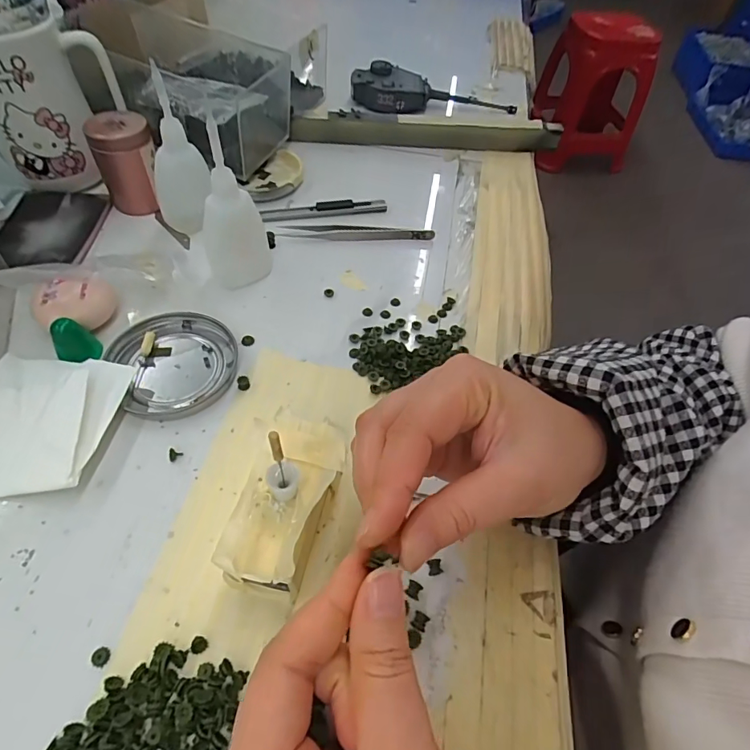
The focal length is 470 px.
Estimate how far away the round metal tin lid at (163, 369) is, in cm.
29.6
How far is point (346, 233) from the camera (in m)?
0.379
